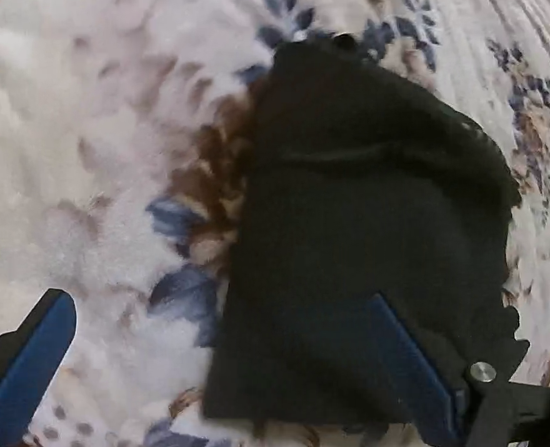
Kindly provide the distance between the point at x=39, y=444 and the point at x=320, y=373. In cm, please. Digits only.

19.0

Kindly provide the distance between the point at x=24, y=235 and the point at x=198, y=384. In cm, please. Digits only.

14.2

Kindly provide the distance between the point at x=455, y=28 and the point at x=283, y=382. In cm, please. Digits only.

36.9

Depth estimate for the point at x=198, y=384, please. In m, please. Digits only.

0.230

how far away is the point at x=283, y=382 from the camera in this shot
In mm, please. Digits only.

234

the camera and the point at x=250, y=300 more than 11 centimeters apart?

yes

